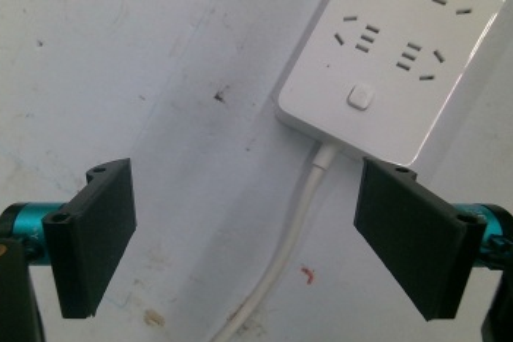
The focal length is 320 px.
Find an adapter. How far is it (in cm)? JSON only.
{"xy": [389, 51], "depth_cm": 18.2}
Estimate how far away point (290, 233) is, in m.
0.210
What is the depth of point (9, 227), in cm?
7.9
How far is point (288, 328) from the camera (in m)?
0.210
